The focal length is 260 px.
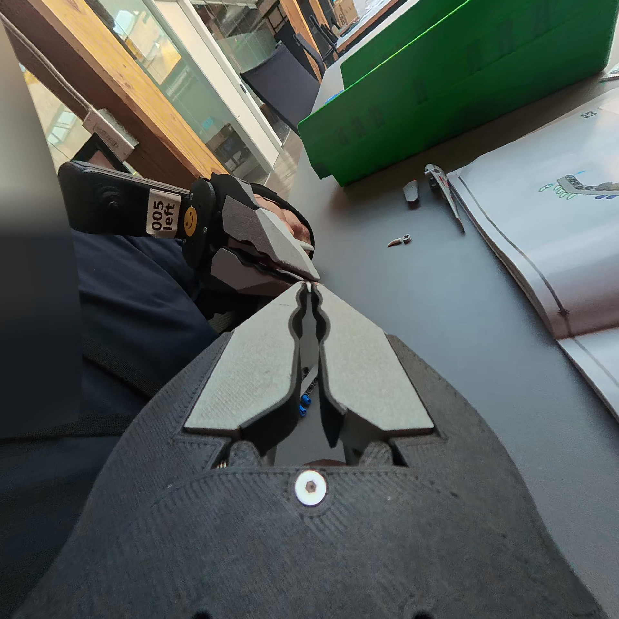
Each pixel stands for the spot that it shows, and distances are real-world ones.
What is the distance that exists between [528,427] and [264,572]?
132 millimetres

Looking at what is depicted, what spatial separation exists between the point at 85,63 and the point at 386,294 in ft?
3.24

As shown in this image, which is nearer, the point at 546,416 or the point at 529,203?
the point at 546,416

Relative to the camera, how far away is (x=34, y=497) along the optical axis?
6.91 inches

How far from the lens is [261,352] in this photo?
0.285 ft

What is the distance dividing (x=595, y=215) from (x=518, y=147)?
0.12 metres

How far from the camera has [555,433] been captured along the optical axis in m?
0.11

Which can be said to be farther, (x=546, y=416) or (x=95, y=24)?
(x=95, y=24)

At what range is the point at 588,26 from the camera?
20.2 cm

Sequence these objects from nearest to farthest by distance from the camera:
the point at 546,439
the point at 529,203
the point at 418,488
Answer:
the point at 418,488, the point at 546,439, the point at 529,203

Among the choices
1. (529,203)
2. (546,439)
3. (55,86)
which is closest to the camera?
(546,439)

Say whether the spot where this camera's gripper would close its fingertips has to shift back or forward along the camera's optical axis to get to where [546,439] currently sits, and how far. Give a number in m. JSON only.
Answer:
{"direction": "back", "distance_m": 0.041}

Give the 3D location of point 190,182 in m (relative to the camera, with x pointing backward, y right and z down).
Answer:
(-0.870, -0.400, -0.424)

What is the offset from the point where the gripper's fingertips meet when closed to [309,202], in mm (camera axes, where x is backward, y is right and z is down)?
(-276, 1, -163)

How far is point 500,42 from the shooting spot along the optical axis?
22.1 centimetres

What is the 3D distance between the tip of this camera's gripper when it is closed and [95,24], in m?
1.10

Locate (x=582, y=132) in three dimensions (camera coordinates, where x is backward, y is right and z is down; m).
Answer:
(-0.191, 0.201, -0.130)

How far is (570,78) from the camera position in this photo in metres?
0.23

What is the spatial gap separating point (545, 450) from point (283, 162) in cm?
504.5

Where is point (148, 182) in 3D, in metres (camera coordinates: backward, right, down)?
(-0.202, -0.126, -0.098)

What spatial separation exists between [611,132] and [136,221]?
1.136ft

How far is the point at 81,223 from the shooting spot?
172 millimetres

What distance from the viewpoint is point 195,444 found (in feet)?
0.20

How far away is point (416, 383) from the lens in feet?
0.25

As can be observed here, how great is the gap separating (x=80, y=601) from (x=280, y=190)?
3.84 m

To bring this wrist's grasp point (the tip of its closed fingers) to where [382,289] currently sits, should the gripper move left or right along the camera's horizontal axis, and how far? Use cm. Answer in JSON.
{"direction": "right", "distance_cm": 6.3}

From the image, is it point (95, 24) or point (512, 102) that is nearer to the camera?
point (512, 102)
